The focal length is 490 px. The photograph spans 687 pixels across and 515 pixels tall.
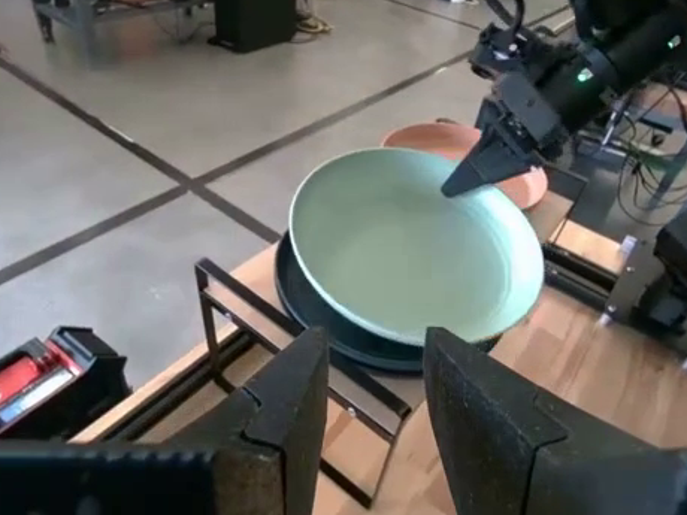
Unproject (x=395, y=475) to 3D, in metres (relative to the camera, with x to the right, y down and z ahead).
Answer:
(0.049, 0.209, 0.459)

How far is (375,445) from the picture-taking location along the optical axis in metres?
0.479

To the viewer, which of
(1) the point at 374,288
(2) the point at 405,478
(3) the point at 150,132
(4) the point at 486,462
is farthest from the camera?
(3) the point at 150,132

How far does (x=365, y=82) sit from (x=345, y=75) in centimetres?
16.7

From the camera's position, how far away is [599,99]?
1.217 ft

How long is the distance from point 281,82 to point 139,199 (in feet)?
5.090

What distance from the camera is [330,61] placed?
12.194 feet

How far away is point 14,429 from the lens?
91.3 cm

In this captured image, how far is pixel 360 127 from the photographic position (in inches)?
116.44

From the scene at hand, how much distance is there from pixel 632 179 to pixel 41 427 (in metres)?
2.852

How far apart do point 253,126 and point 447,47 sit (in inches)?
92.93

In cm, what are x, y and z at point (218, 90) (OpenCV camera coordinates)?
(-80.7, -108.0, 312.7)

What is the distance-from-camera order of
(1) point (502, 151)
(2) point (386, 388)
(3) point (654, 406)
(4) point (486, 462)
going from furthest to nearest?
1. (3) point (654, 406)
2. (1) point (502, 151)
3. (2) point (386, 388)
4. (4) point (486, 462)

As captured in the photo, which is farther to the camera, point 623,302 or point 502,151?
point 623,302

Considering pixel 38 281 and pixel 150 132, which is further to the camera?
pixel 150 132

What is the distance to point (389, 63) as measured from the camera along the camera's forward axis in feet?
12.580

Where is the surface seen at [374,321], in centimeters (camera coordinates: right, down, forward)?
(2.2, 4.6, 35.0)

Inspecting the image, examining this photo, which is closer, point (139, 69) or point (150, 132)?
point (150, 132)

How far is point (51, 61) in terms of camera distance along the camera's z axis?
10.294 ft

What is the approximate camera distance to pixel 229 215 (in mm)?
2161

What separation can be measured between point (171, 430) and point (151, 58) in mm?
3498

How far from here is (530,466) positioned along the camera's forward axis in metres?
0.060

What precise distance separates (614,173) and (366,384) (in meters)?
2.828
